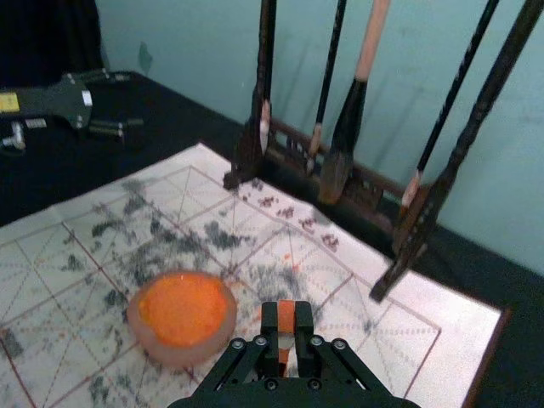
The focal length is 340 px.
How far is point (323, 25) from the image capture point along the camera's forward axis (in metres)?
0.456

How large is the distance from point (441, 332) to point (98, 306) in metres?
0.337

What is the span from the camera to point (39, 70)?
0.789 metres

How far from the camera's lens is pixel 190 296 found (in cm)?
32.4

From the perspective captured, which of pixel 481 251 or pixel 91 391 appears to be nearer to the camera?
pixel 91 391

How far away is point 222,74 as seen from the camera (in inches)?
24.71

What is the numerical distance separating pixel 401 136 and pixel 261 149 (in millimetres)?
188

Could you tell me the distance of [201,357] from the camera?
11.14 inches

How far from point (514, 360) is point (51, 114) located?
0.525 m

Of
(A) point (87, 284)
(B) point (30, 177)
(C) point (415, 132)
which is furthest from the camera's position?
(B) point (30, 177)

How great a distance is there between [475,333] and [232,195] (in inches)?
12.83

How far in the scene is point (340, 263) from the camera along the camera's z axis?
385 millimetres

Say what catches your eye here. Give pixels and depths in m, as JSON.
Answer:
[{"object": "block", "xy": [286, 319], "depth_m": 0.151}, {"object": "ink", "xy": [183, 308], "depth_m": 0.314}]

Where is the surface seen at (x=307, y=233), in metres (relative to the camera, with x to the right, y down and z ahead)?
(0.046, 0.036, 0.412)

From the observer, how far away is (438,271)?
386 millimetres

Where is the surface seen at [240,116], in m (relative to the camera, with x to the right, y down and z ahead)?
(-0.055, -0.168, 0.637)

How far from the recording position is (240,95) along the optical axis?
618 mm

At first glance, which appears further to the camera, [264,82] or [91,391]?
[264,82]
